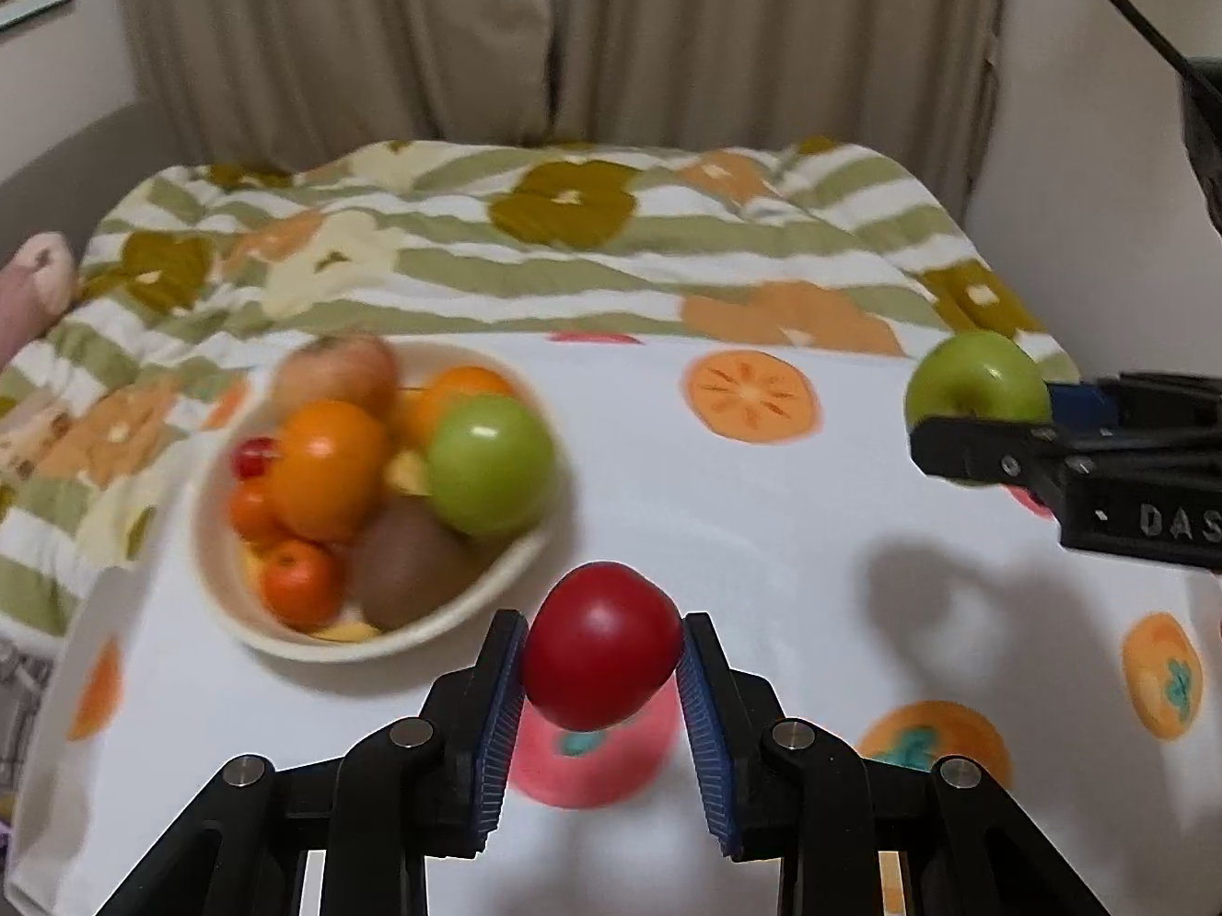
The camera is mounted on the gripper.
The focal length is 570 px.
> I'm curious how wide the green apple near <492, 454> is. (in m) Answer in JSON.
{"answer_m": 0.049}
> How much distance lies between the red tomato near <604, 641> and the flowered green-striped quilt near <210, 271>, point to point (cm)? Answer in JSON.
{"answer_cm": 109.4}
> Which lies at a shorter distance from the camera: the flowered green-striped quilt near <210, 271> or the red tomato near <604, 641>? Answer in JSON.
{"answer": "red tomato"}
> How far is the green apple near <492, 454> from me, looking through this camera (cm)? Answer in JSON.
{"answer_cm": 20.4}
